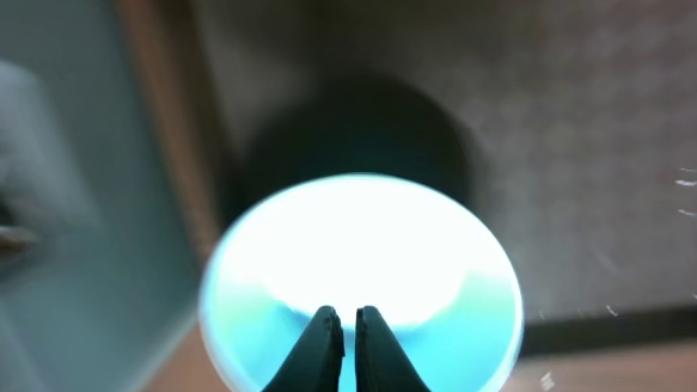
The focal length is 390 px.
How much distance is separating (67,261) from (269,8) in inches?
4.76

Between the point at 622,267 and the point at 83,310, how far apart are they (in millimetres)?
228

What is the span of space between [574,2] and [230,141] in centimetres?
15.6

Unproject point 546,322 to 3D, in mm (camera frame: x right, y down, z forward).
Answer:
(102, 65, 201)

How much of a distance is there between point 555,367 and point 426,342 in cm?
8.2

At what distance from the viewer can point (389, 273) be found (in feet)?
0.617

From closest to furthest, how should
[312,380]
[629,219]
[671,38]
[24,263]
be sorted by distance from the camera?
[312,380] → [24,263] → [671,38] → [629,219]

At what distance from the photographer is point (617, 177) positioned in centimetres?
17.6

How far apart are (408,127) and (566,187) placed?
0.254 feet

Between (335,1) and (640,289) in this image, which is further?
(640,289)

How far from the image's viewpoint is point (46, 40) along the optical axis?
12.6 cm

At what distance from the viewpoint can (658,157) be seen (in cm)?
17.2

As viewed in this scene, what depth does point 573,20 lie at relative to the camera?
15.7 cm

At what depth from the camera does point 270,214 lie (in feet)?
0.507

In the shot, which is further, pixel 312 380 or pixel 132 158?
pixel 132 158

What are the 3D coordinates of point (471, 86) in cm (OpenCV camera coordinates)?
(5.3, -4.7, 16.6)

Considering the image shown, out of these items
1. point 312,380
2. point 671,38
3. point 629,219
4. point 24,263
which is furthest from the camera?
point 629,219

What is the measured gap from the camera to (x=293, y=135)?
177mm

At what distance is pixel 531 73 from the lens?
16.4cm

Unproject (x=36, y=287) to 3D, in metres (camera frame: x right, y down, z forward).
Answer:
(-0.091, 0.027, 0.111)

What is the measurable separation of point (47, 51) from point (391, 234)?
148 millimetres

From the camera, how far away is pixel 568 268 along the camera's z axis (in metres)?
0.191

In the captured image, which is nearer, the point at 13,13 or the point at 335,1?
the point at 13,13
